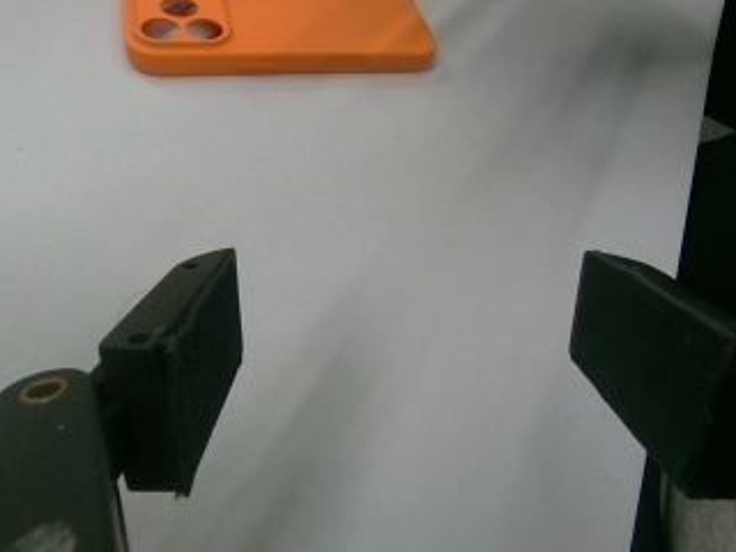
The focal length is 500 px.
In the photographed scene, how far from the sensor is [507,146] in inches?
9.70

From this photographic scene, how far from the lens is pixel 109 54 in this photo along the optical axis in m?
0.227

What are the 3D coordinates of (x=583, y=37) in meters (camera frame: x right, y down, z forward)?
(0.137, -0.152, 0.319)

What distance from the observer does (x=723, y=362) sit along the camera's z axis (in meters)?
0.070

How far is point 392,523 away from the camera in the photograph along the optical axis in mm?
143

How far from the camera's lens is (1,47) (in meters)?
0.216

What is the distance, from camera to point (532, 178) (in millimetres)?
237

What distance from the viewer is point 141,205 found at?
18.5cm

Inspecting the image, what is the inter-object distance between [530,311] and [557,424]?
44mm

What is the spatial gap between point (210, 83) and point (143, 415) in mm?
198

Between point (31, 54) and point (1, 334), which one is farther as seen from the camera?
point (31, 54)

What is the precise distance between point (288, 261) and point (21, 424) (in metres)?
0.127

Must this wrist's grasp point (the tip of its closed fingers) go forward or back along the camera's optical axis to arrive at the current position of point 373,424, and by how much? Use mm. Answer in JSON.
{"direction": "forward", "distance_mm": 46}

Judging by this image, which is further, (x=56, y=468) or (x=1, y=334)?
(x=1, y=334)

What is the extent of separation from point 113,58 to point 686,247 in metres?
0.288

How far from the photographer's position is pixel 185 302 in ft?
0.260

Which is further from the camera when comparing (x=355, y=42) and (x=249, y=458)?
(x=355, y=42)

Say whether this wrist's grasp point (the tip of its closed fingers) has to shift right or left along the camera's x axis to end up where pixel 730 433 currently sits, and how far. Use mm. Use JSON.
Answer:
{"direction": "right", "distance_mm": 44}

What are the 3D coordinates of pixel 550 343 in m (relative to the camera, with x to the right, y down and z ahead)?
(0.068, 0.025, 0.188)

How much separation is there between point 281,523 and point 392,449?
0.039 meters

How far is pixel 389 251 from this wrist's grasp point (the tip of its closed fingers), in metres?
0.085

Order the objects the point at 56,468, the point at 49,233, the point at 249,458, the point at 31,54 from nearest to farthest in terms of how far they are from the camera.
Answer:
the point at 56,468
the point at 249,458
the point at 49,233
the point at 31,54

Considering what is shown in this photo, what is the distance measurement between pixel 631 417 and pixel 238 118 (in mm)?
193

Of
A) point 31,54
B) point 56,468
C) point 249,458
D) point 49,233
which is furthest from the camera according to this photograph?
point 31,54

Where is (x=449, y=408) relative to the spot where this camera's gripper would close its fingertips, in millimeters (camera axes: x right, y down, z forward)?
(20, 42, 54)

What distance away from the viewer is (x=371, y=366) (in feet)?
0.551

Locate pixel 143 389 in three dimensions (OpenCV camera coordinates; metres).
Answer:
(-0.031, 0.016, 0.069)
